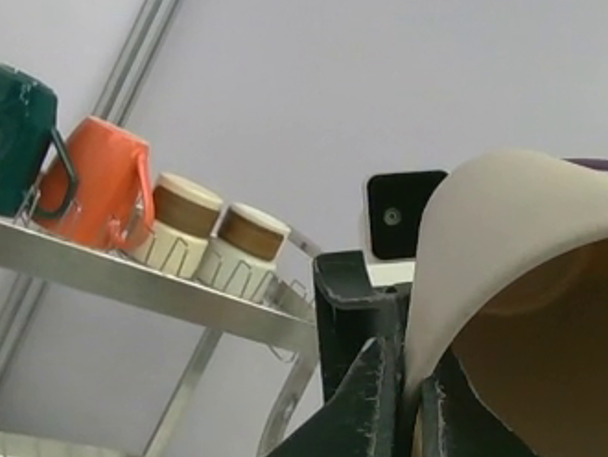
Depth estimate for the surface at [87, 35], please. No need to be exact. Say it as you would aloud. eighty-nine centimetres
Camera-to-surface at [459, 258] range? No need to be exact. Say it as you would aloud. thirteen centimetres
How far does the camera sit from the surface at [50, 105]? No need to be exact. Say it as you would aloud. sixty-three centimetres
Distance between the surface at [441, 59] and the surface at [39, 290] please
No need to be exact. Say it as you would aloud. sixty centimetres
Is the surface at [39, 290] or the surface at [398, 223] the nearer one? the surface at [398, 223]
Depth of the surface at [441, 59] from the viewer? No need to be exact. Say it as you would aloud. eighty-six centimetres
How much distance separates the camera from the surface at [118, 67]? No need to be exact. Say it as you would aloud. ninety-six centimetres
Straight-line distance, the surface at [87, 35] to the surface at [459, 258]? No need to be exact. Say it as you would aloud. eighty-four centimetres
